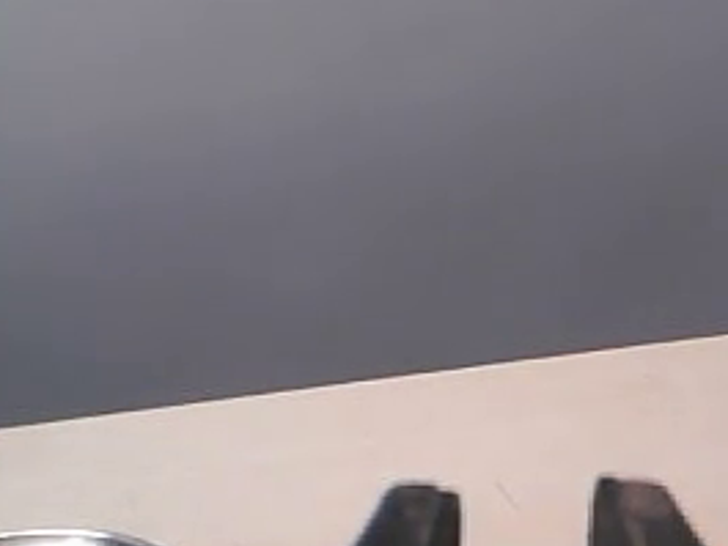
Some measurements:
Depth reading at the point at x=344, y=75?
37.3 inches, roughly.
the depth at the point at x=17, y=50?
The depth is 39.3 inches.
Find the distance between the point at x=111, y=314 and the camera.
About 42.2 inches from the camera.
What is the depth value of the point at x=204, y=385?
About 42.5 inches from the camera.
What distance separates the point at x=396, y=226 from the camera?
It's roughly 38.9 inches from the lens.
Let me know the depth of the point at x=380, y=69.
Its depth is about 37.0 inches.
